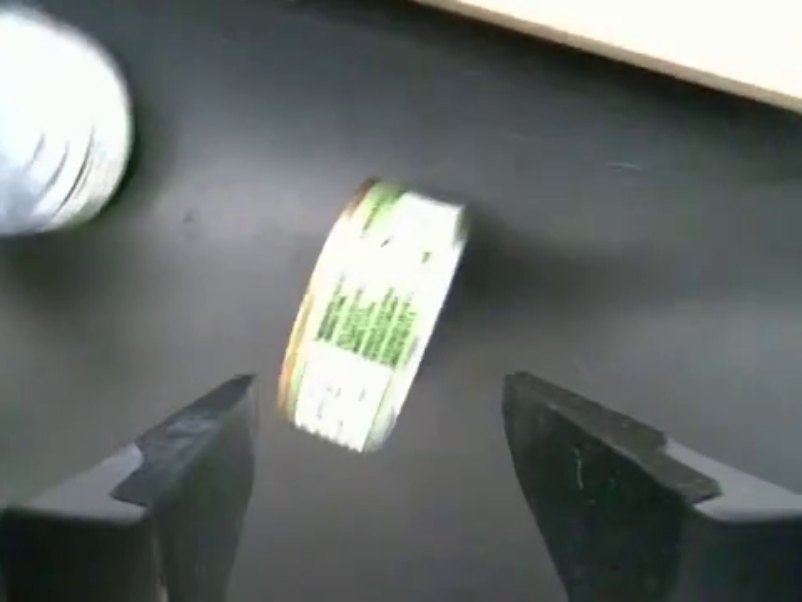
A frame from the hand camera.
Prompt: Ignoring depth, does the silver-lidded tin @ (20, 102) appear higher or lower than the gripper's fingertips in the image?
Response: higher

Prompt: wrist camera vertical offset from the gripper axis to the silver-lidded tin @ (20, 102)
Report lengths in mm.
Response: 55 millimetres up

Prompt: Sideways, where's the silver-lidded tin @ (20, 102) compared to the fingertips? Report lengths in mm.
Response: 136 millimetres to the left

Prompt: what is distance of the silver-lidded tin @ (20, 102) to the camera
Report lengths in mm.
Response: 214 millimetres

